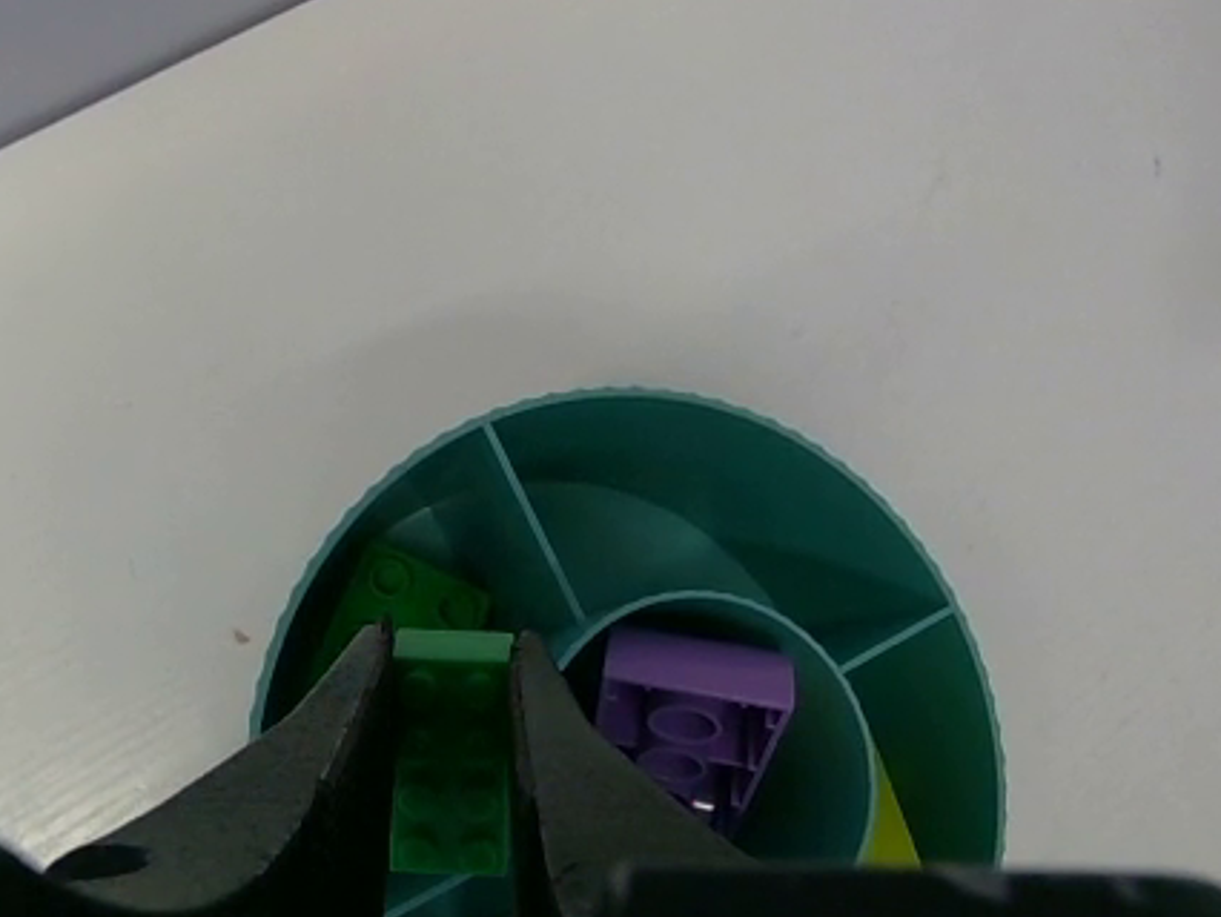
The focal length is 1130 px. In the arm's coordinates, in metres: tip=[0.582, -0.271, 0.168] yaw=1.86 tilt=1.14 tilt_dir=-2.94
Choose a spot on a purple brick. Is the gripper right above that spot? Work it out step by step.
Purple brick: pixel (695, 709)
Going straight down, the gripper lands at: (453, 647)
Error right in the picture ~ 0.046 m
Error up in the picture ~ -0.004 m
Picture right, in the arm's axes = (cos(yaw), sin(yaw)) = (cos(1.86), sin(1.86)) = (-0.285, 0.958)
Picture up, in the arm's axes = (-sin(yaw), cos(yaw)) = (-0.958, -0.285)
Move = error right * picture right + error up * picture up = 0.046 * (-0.285, 0.958) + (-0.004) * (-0.958, -0.285) = (-0.009, 0.045) m
Target = tip + move = (0.582, -0.271) + (-0.009, 0.045) = (0.573, -0.226) m
Length of the move = sqrt((-0.009)**2 + 0.045**2) = 0.046 m
Lined up (within 0.02 m)? 0.046 >= 0.02, so no
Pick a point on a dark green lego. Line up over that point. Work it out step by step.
Dark green lego: pixel (454, 778)
Going straight down, the gripper lands at: (453, 647)
Error right in the picture ~ -0.001 m
Error up in the picture ~ -0.016 m
Picture right, in the arm's axes = (cos(yaw), sin(yaw)) = (cos(1.86), sin(1.86)) = (-0.285, 0.958)
Picture up, in the arm's axes = (-sin(yaw), cos(yaw)) = (-0.958, -0.285)
Move = error right * picture right + error up * picture up = -0.001 * (-0.285, 0.958) + (-0.016) * (-0.958, -0.285) = (0.016, 0.004) m
Target = tip + move = (0.582, -0.271) + (0.016, 0.004) = (0.598, -0.267) m
Length of the move = sqrt(0.016**2 + 0.004**2) = 0.016 m
Already lined up (within 0.02 m)? 0.016 < 0.02, so yes
